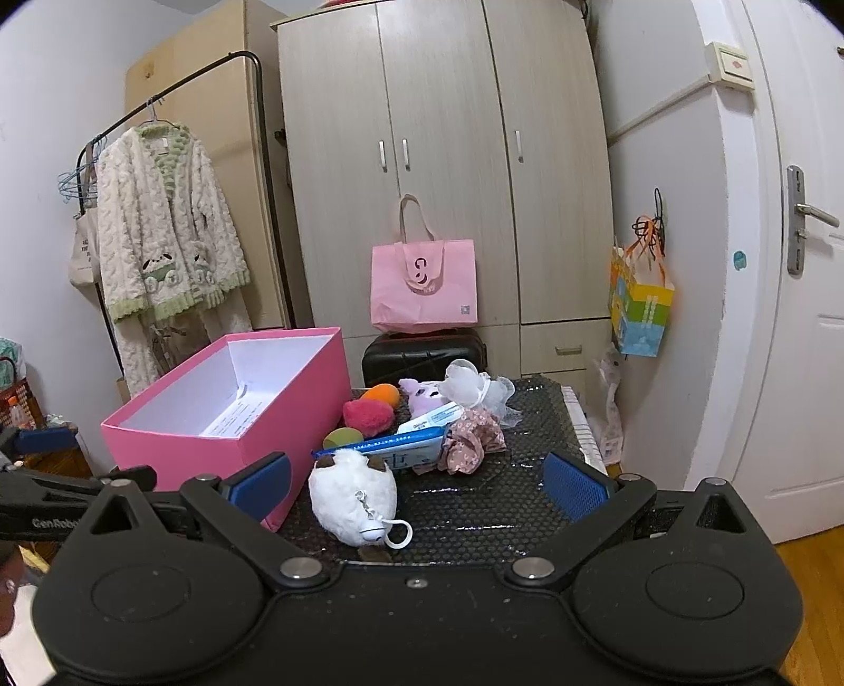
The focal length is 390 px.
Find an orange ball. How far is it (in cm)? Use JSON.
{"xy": [381, 393], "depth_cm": 51.4}
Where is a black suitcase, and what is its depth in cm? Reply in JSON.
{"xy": [422, 356], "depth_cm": 111.0}
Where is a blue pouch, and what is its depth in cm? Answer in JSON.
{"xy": [401, 454], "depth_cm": 36.9}
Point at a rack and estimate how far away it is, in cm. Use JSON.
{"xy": [262, 132], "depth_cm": 88.5}
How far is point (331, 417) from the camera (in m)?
0.494
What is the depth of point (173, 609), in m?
0.040
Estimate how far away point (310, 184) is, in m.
1.142
